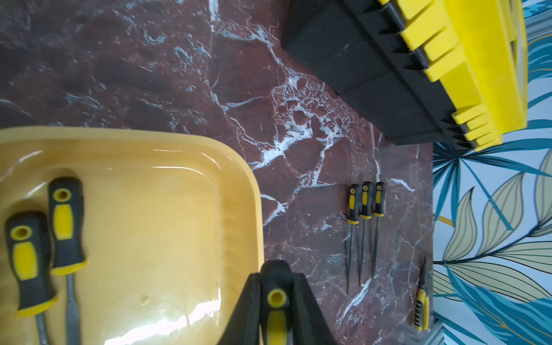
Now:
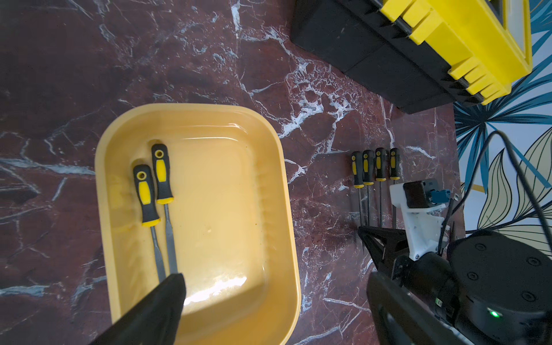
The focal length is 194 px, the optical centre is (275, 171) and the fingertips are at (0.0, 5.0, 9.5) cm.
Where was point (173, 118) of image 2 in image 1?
[97, 144]
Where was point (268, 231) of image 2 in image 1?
[231, 295]
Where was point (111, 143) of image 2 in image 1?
out of view
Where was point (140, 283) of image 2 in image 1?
out of view
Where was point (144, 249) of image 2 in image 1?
out of view
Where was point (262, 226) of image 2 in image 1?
[224, 287]
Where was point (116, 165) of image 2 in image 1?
out of view
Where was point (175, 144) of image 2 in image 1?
[98, 175]
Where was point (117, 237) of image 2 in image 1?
out of view
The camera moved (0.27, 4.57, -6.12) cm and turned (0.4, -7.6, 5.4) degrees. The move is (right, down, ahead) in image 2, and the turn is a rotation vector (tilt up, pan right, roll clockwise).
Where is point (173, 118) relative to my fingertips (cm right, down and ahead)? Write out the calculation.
Match in image 1: (97, 144)
Lens distortion: small
Corrected for the turn = (97, 144) rotated by (-0.4, 7.6, -5.4) degrees = (138, 162)
Parallax in y = 162 - 118 = 44 px
Pixels from centre = 162 - 171 = -9 px
Depth = (focal length * move down - pixels from centre * move ahead) / parallax = (194 * 4.57 - (-9) * (-6.12)) / 44 = (886.58 - 55.08) / 44 = 831.5 / 44 = 18.9 cm
Right of the camera ≈ -10.0 cm
Down from the camera ≈ -4.9 cm
From the fingertips = (right, down, depth) - fingertips = (-10.0, -4.9, 18.9) - (0.0, 5.0, 9.5) = (-10.0, -9.9, 9.4) cm
Between the fingers? no
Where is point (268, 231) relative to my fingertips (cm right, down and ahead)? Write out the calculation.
Match in image 1: (231, 295)
Lens distortion: small
Corrected for the turn = (231, 295) rotated by (-0.4, 7.6, -5.4) degrees = (269, 297)
Parallax in y = 297 - 231 = 66 px
Pixels from centre = 297 - 171 = 126 px
Depth = (focal length * move down - pixels from centre * move ahead) / parallax = (194 * 4.57 - 126 * (-6.12)) / 66 = (886.58 - (-771.12)) / 66 = 1657.7 / 66 = 25.1 cm
Right of the camera ≈ -0.9 cm
Down from the camera ≈ 7.3 cm
From the fingertips = (right, down, depth) - fingertips = (-0.9, 7.3, 25.1) - (0.0, 5.0, 9.5) = (-0.9, 2.3, 15.6) cm
Between the fingers? no
